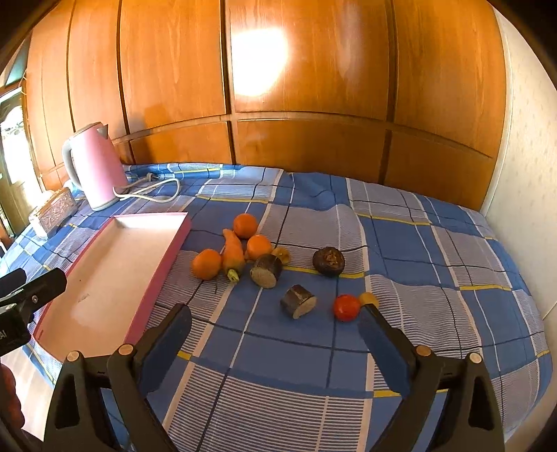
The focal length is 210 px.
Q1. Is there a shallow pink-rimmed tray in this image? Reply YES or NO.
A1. YES

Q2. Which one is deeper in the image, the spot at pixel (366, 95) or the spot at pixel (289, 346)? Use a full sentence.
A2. From the camera's viewpoint, the farther of the spot at pixel (289, 346) and the spot at pixel (366, 95) is the spot at pixel (366, 95).

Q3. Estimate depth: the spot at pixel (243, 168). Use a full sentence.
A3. The range from the camera to the spot at pixel (243, 168) is 53.3cm.

